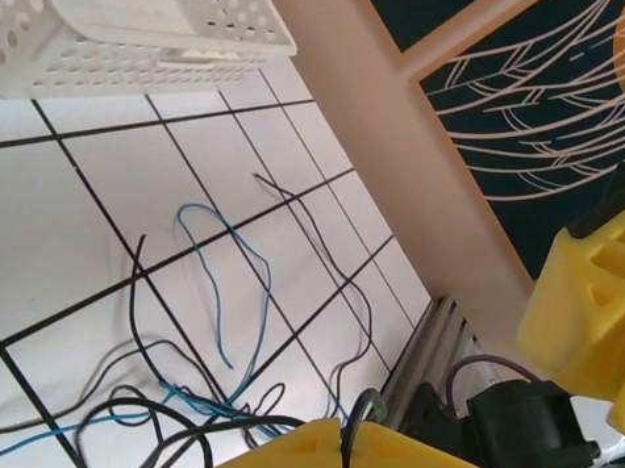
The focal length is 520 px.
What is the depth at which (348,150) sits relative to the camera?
73.8 centimetres

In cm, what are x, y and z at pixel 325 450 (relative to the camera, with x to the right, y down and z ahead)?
(0.2, 3.3, 7.7)

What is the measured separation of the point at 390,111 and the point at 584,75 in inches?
9.34

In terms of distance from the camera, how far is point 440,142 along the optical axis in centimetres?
68.7

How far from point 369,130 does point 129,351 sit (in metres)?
0.50

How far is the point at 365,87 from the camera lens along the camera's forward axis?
70.5 centimetres

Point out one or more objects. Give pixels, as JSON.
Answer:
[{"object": "dark cable", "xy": [367, 405]}]

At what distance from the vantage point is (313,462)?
0.242ft

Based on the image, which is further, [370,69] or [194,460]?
[370,69]

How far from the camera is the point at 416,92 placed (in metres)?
0.68

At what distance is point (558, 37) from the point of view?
1.966 ft

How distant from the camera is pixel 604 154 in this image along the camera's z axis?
2.008 feet

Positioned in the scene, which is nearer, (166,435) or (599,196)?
(166,435)

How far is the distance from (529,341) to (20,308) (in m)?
0.24

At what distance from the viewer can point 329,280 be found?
1.653ft

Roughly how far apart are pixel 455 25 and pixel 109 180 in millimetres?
479

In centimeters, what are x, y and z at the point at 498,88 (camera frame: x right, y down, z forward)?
(23.0, -17.9, 64.1)

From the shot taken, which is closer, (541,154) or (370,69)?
(541,154)
